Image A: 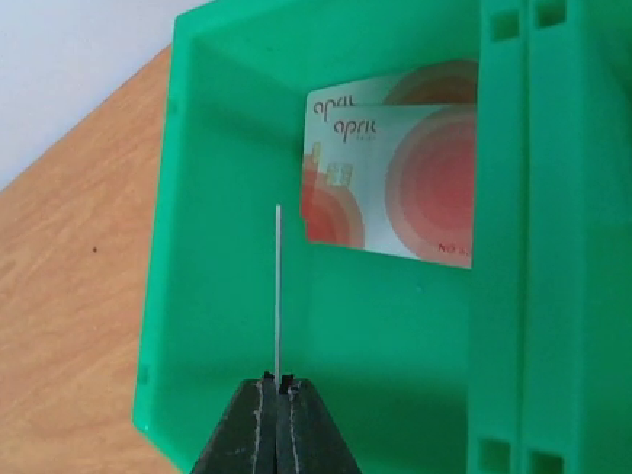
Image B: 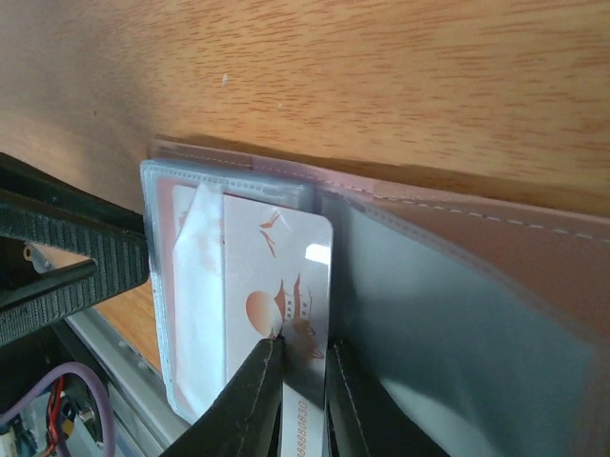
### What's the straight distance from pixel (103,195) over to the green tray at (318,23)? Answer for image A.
221 mm

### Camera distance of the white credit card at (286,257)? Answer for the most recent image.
88 mm

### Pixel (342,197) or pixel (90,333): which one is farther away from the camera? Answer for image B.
Pixel (90,333)

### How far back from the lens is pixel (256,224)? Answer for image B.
90 mm

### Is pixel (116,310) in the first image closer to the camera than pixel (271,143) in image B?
No

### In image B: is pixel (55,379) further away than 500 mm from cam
No

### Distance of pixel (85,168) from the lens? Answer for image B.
202 mm

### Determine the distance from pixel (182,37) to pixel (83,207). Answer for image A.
205 mm

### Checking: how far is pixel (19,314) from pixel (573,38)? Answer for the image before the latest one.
394 mm

